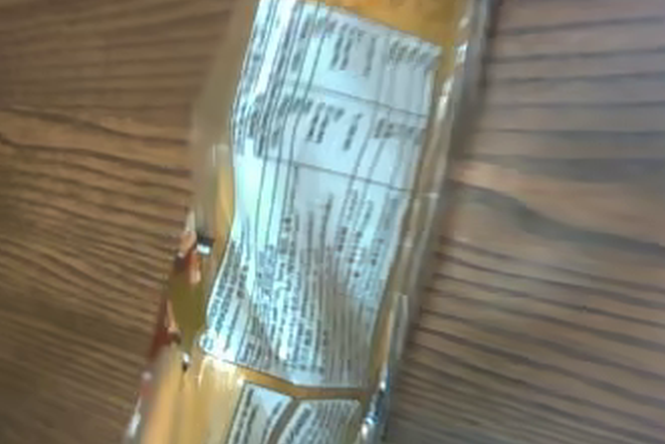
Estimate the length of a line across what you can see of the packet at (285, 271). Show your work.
Actual span ≈ 6.0 cm
Edge pixels: (181, 243), (408, 305)
Span in the image = sqrt((408 - 181)^2 + (305 - 243)^2) = 235 px
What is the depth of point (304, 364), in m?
0.15
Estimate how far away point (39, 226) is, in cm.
25.5
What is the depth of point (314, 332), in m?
0.15
